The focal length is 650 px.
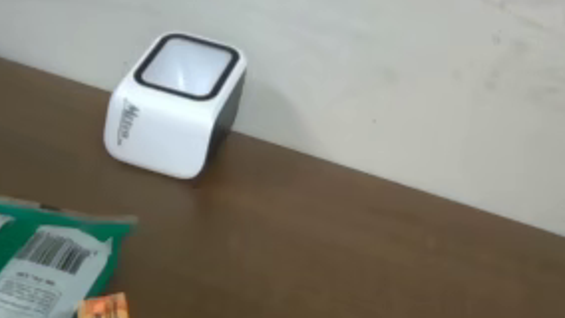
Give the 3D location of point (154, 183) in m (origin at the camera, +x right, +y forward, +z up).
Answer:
(-0.106, 0.533, -0.021)

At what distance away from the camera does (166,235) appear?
1.531ft

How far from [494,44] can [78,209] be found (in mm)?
376

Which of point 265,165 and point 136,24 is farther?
point 136,24

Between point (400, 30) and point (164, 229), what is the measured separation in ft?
0.926

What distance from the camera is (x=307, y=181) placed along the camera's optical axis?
598mm

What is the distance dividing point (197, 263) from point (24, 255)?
116 millimetres

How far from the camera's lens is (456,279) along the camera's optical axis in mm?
496

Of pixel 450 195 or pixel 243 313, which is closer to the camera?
pixel 243 313

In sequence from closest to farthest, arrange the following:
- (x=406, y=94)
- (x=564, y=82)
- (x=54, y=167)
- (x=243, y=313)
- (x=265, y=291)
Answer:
(x=243, y=313), (x=265, y=291), (x=54, y=167), (x=564, y=82), (x=406, y=94)

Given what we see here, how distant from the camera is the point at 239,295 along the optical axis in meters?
0.419

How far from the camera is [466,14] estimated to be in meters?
0.572

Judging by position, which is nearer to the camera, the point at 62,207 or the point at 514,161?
the point at 62,207

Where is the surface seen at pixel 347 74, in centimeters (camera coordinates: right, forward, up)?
(6.1, 62.0, 7.9)

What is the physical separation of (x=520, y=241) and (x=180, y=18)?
0.386 metres

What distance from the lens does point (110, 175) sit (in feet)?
1.731

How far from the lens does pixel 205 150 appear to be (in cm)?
53.3

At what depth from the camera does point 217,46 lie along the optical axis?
0.598m

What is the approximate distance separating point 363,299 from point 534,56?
0.275 m

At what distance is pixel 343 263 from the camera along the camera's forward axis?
0.483m

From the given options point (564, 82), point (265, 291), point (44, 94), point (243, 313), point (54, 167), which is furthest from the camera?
point (44, 94)

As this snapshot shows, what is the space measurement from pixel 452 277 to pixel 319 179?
0.166 m

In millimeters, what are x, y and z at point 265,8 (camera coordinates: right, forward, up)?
(-16, 621, 140)
